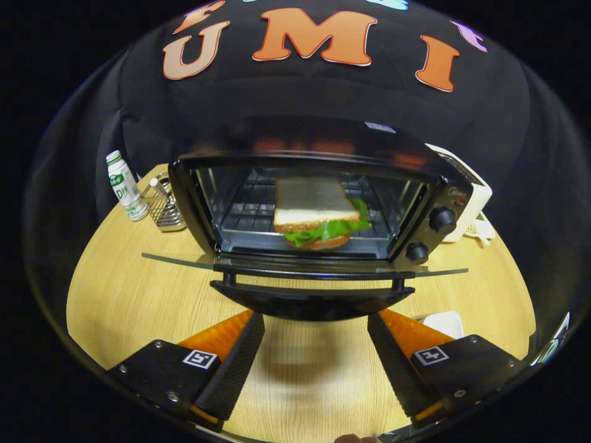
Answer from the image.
Please determine how far apart the black toaster oven at 436,185 and the white dish at 446,322 are. In cm, please. Roughly is fine.
20
I'd like the distance from the camera to the white appliance at 476,200. In cm, please. Roughly is fine.
24
Out of the spot at pixel 175,279 and the black toaster oven at 436,185, which is closer in?
black toaster oven at 436,185
How far off is the white appliance at 476,200 from the spot at pixel 453,191? In cm, please. Roughly is fine.
16
What's nearer the camera in this picture, the spot at pixel 453,191 or the spot at pixel 188,207?
spot at pixel 453,191
Between the white dish at 446,322 and the spot at pixel 479,251, which is at greater depth?
spot at pixel 479,251
Tell me the distance between the camera and the spot at pixel 272,368. In cm, please. Roughly is fine.
18
